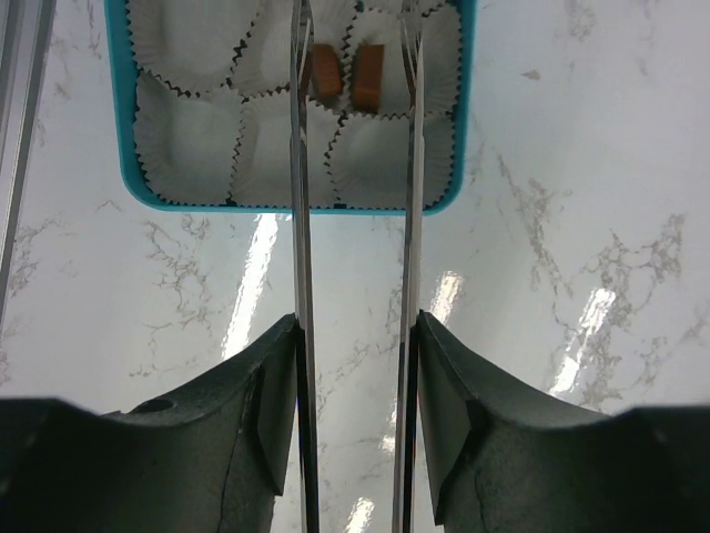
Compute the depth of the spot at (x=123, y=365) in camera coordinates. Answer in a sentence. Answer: The estimated depth of the spot at (x=123, y=365) from the camera is 12.3 inches.
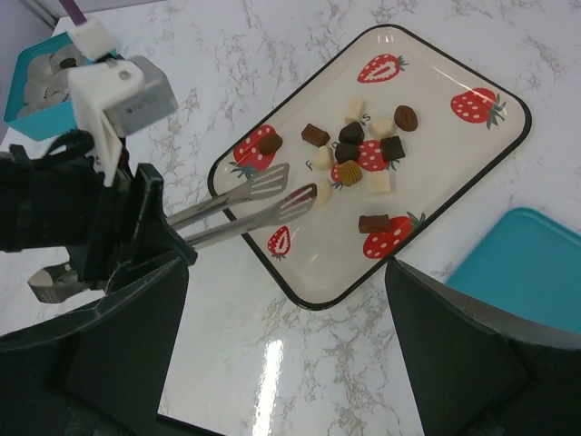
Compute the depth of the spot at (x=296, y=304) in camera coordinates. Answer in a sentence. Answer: The estimated depth of the spot at (x=296, y=304) from the camera is 15.9 inches.
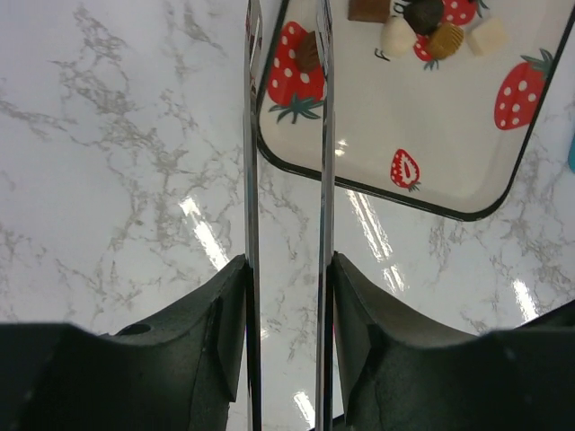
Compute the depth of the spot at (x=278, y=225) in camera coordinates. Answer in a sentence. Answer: The estimated depth of the spot at (x=278, y=225) from the camera is 13.8 inches.
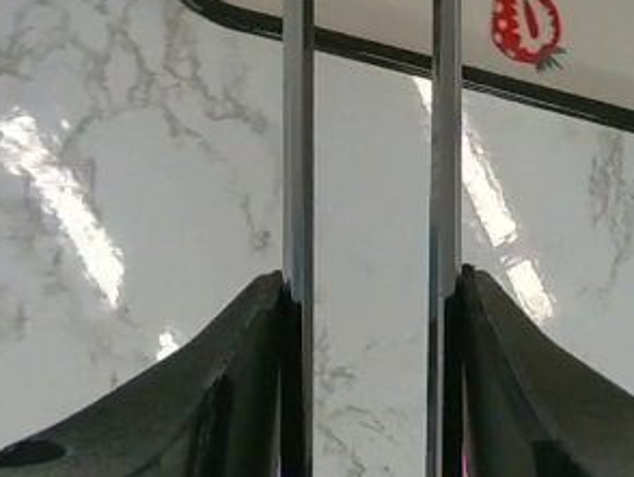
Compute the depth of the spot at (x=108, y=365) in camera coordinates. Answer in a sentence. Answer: The estimated depth of the spot at (x=108, y=365) from the camera is 14.0 inches.
